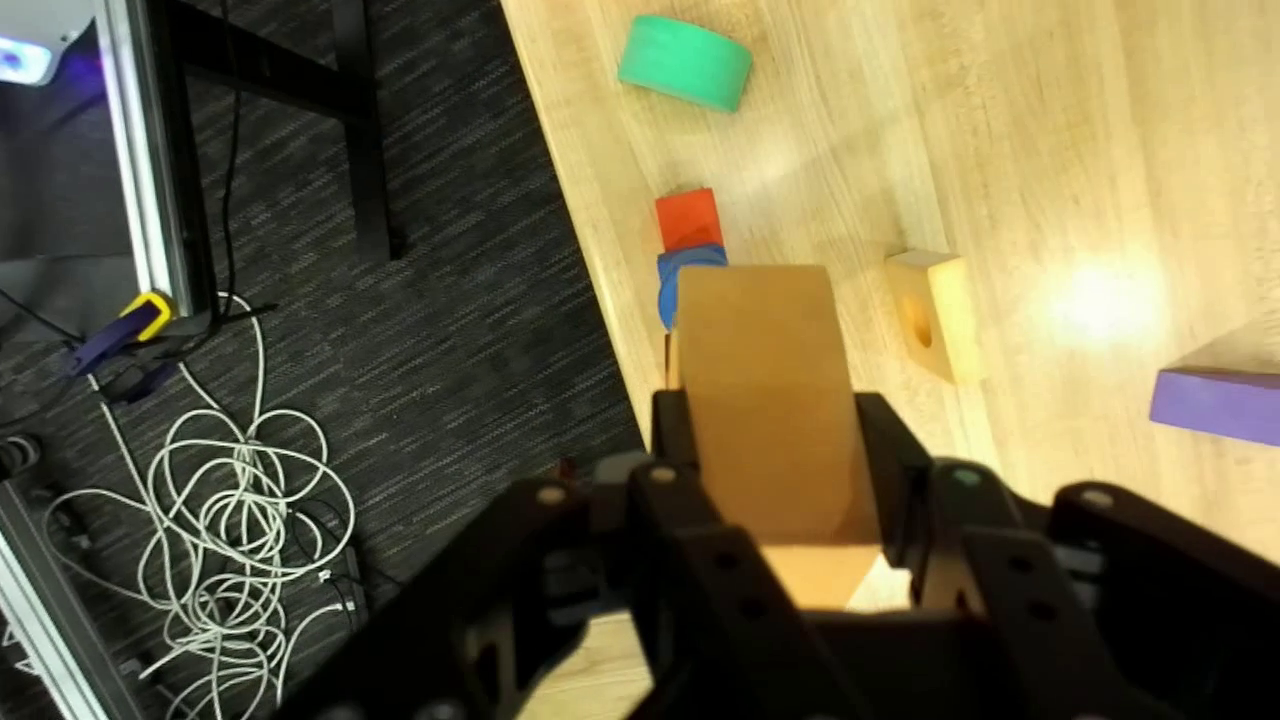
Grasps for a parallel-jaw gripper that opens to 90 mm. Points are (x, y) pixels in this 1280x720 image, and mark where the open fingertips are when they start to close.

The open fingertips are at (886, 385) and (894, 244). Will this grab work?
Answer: No

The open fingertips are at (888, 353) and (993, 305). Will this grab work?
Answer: Yes

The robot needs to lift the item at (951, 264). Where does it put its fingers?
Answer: [[891, 320], [982, 303]]

